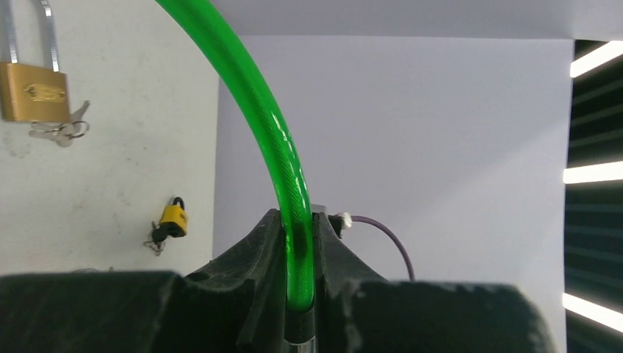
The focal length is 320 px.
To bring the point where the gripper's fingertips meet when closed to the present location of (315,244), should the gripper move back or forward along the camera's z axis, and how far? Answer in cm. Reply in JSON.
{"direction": "back", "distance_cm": 4.7}

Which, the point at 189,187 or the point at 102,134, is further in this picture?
the point at 189,187

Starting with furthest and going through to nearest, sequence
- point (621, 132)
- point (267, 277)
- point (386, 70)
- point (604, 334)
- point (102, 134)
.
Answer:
1. point (604, 334)
2. point (621, 132)
3. point (386, 70)
4. point (102, 134)
5. point (267, 277)

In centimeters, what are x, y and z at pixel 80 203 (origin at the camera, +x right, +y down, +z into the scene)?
(-24.2, 2.4, 33.1)

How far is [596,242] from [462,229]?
86.76 inches

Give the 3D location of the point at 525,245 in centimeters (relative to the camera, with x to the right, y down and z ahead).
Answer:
(54.3, 16.5, 79.2)

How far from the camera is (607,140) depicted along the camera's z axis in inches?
82.63

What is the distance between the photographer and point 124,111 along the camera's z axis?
405mm

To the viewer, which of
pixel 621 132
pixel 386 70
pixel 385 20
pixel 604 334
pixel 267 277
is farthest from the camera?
pixel 604 334

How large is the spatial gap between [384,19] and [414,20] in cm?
7.3

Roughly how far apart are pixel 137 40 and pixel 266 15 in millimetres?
415

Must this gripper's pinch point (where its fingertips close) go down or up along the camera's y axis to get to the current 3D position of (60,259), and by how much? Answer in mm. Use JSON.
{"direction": "down", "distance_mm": 60}

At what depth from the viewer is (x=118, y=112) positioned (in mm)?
394

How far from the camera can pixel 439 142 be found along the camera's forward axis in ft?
2.694

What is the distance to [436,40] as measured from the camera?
84.7cm

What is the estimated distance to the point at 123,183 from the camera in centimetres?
40.5

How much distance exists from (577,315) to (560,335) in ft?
7.344

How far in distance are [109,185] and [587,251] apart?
302.0 centimetres

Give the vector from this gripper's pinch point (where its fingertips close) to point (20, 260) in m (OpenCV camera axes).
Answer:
(-0.239, 0.051, 0.116)

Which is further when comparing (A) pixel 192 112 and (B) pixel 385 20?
(B) pixel 385 20

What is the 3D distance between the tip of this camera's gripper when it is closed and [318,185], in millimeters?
668

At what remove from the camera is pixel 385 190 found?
81.3 cm

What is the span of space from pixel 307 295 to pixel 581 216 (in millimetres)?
2989

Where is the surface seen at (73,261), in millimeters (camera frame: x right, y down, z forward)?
(-243, 83, 323)

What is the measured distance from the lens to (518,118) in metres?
0.819

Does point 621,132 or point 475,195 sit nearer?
point 475,195

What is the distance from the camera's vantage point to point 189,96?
2.009 feet
